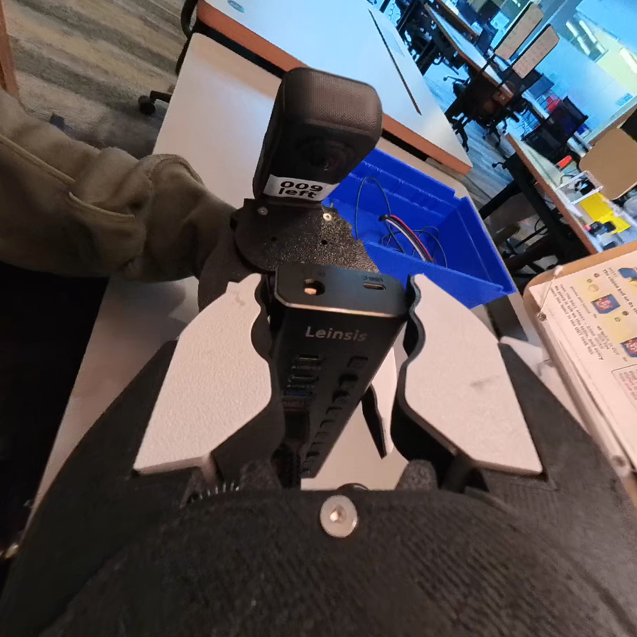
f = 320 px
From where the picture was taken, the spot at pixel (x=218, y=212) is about 225 mm away.
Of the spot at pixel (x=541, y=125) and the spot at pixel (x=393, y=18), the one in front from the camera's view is the spot at pixel (x=541, y=125).
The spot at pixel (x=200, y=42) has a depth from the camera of 541 mm.
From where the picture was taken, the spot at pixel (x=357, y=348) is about 124 mm away.
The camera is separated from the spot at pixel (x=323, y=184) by 171 mm.
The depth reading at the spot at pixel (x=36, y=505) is 203 mm.
